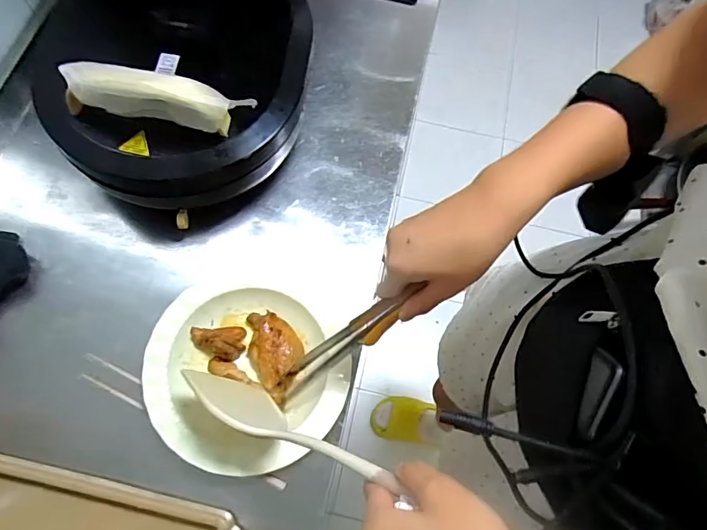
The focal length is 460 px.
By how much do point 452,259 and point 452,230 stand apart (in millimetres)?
20

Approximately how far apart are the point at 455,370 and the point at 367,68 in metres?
0.44

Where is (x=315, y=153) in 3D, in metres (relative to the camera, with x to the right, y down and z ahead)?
(-0.048, -0.141, 0.587)

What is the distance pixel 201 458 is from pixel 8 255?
303mm

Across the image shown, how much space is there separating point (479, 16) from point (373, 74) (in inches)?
50.77

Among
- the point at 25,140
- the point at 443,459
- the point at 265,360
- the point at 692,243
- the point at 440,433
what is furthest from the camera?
the point at 440,433

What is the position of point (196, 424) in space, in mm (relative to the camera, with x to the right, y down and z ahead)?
(-151, 153, 445)

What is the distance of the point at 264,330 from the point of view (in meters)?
0.48

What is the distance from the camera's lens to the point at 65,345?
499mm

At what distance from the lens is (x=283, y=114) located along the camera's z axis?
0.49 m

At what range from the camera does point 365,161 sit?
590 millimetres

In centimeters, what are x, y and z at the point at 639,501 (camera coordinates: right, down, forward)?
(15.8, 13.0, 25.5)

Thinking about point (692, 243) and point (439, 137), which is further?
point (439, 137)

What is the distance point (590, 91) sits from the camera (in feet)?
1.02

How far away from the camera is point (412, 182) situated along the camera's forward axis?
137.3 cm

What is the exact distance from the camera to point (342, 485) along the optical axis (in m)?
1.17

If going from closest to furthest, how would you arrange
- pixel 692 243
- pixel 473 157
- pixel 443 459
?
pixel 692 243
pixel 443 459
pixel 473 157

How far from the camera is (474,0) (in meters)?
1.69

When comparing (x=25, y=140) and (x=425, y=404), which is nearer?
(x=25, y=140)

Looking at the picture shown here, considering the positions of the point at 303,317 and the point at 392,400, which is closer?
the point at 303,317

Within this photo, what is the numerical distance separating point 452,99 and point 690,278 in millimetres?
1419

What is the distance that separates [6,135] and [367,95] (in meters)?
0.45

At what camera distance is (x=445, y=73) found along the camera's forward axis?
5.136ft
